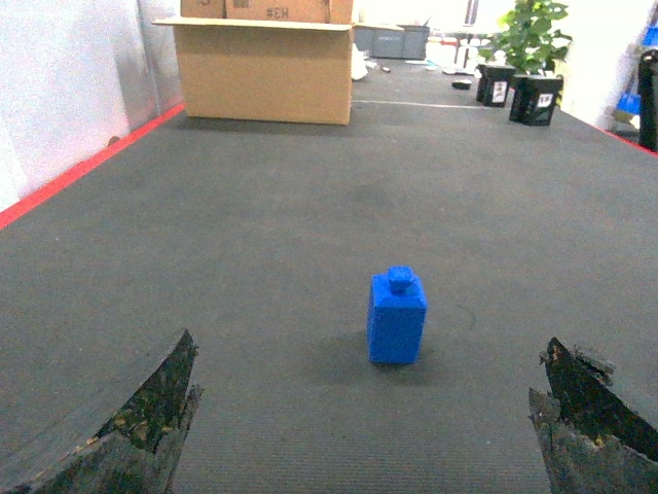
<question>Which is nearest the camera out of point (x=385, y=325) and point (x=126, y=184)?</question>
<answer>Point (x=385, y=325) is the nearer one.</answer>
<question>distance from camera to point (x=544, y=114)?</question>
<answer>It's roughly 123.9cm from the lens.</answer>
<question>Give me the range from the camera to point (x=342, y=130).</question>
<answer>Estimated at 111.5cm.</answer>
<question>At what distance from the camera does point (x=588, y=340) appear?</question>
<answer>43.3cm from the camera.</answer>
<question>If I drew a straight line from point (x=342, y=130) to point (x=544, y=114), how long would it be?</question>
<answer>Just about 62.2cm.</answer>
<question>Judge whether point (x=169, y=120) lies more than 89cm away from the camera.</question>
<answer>Yep</answer>
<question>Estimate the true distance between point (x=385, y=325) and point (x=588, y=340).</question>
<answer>I get 23.1cm.</answer>
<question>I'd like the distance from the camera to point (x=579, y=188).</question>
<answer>About 82.4cm from the camera.</answer>
